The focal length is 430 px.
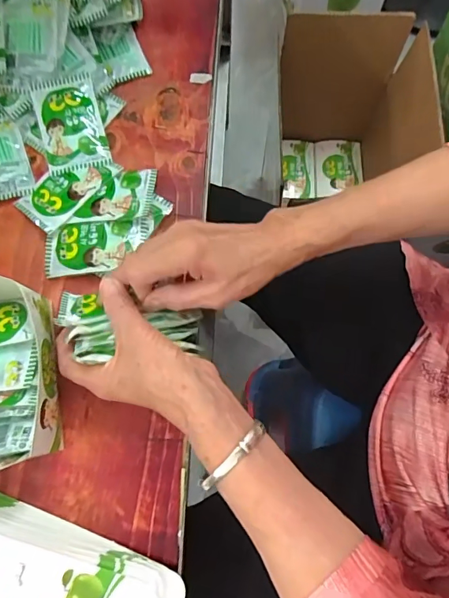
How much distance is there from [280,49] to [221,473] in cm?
72.5

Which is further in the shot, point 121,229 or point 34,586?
point 121,229

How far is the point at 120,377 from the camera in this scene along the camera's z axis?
0.31 metres

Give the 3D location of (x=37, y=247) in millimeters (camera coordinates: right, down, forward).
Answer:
(-191, -52, 438)

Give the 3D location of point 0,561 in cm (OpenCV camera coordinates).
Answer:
(-17.3, 20.3, 33.7)

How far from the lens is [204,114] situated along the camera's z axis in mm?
491

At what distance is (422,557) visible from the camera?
0.31 m

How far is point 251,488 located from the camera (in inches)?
11.04

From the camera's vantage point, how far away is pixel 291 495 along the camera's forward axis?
0.951 feet

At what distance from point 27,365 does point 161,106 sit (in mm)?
315

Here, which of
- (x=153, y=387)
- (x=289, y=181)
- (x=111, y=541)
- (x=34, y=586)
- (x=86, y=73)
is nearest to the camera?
(x=153, y=387)

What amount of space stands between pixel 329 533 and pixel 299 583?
3.5 cm

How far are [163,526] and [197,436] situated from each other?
0.437ft

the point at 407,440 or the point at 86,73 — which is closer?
the point at 407,440

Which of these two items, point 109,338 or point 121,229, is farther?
point 121,229

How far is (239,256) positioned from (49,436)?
213 millimetres

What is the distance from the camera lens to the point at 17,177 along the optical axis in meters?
0.46

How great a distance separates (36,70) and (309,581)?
0.53 metres

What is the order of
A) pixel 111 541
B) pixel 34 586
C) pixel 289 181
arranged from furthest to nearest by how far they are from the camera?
pixel 289 181
pixel 111 541
pixel 34 586

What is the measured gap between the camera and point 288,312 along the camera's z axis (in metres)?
0.46

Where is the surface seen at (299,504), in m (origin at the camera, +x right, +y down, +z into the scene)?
(0.049, 0.135, 0.288)

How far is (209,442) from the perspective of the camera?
0.954ft

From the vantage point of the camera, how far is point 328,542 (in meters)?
0.28
